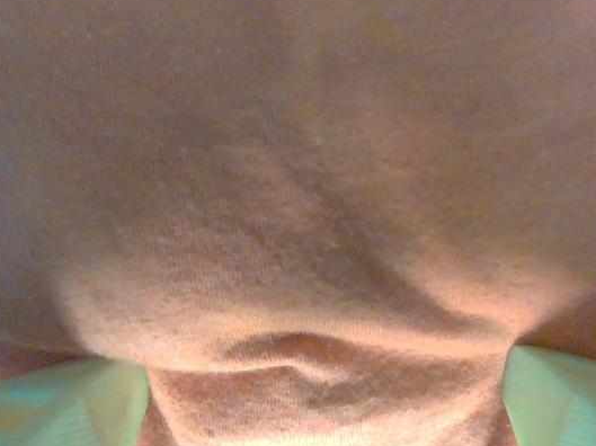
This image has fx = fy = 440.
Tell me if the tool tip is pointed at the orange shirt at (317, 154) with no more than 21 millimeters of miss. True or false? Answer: False
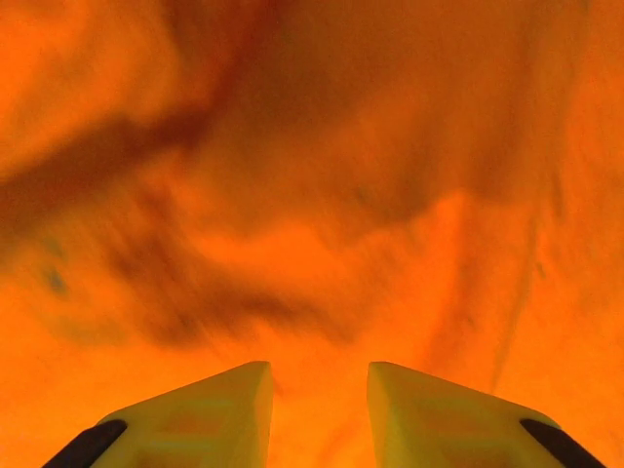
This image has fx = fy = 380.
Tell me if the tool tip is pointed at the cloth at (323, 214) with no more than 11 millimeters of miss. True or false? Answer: False
